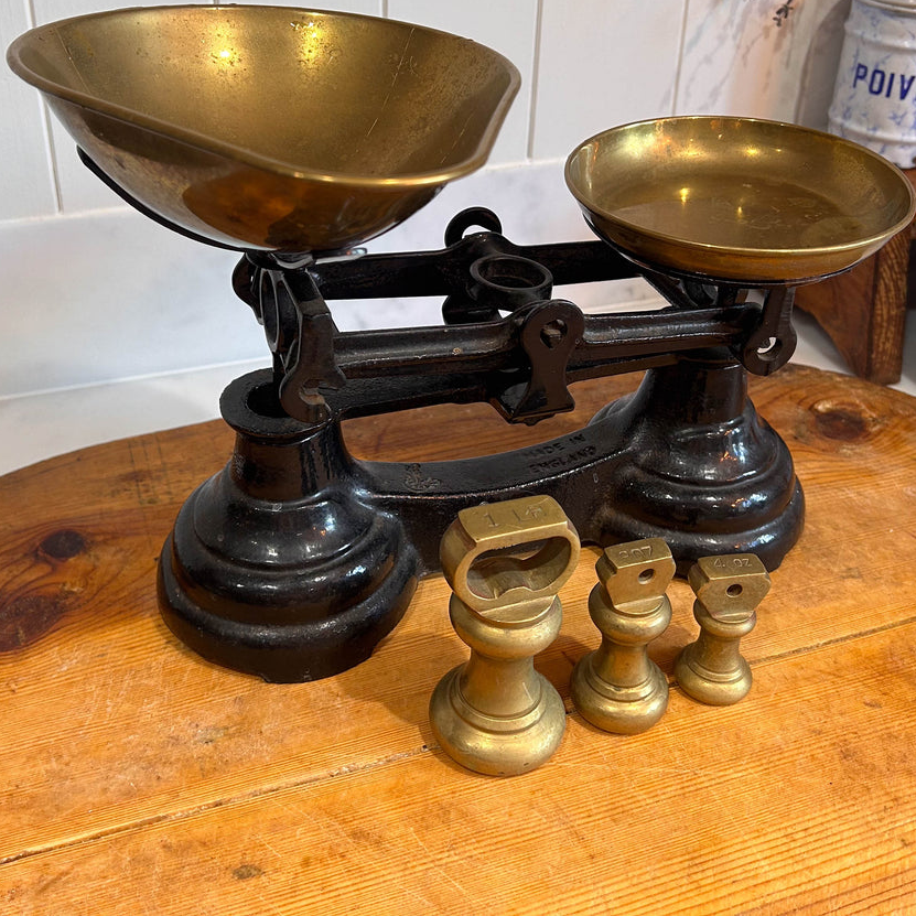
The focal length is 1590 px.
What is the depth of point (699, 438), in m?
0.655
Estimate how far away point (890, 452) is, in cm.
74.3
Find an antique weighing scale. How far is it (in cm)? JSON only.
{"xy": [506, 344], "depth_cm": 58.6}
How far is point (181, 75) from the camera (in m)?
0.589
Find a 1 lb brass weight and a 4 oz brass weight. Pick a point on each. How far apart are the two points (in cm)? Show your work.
1 lb brass weight: at (503, 634), depth ≈ 53.6 cm
4 oz brass weight: at (722, 626), depth ≈ 57.7 cm
Gap in the image plane ≈ 8.2 cm
Depth gap = 57.7 − 53.6 = 4.1 cm
Straight-line distance = √(gap in the image plane² + depth gap²) = √(8.2² + 4.1²) = 9.2 cm
